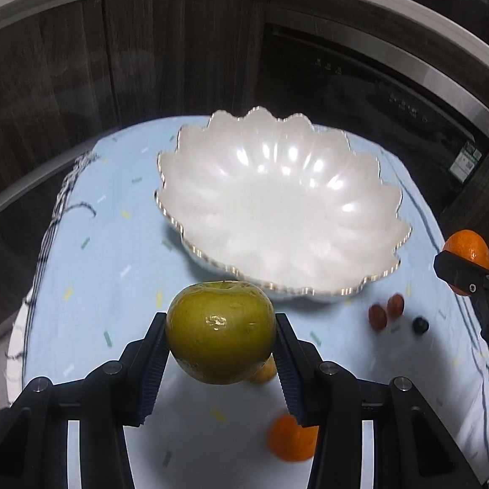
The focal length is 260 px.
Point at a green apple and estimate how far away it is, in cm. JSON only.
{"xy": [219, 330], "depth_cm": 8.9}
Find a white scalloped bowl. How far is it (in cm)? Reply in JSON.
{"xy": [268, 201], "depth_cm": 31.2}
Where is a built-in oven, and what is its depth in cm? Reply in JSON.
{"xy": [327, 70], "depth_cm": 43.9}
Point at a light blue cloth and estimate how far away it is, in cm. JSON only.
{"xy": [116, 264], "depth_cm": 25.6}
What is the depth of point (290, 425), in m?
0.15
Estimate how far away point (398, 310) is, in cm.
23.2
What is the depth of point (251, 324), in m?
0.09
